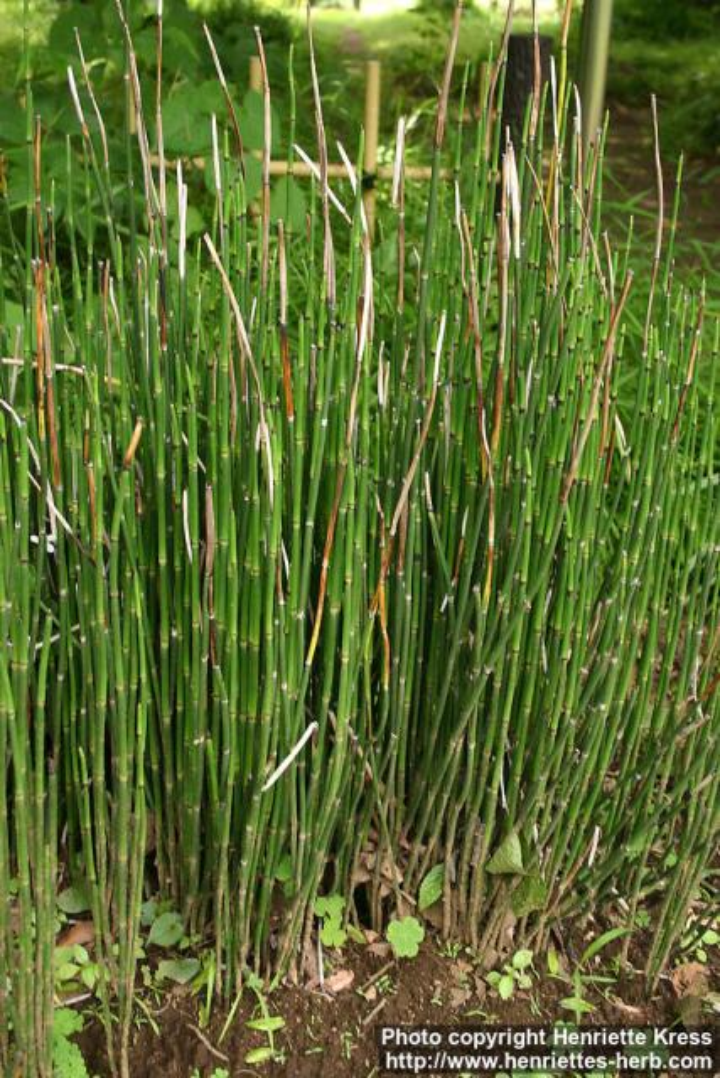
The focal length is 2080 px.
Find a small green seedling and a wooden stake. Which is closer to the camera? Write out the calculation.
Small green seedling: at (265, 1028), depth: about 200.5 cm
Wooden stake: at (371, 138), depth: about 323.2 cm
Depths: 200.5 < 323.2
Answer: small green seedling
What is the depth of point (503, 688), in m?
1.995
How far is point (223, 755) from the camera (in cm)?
193.1
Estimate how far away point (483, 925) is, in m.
2.109
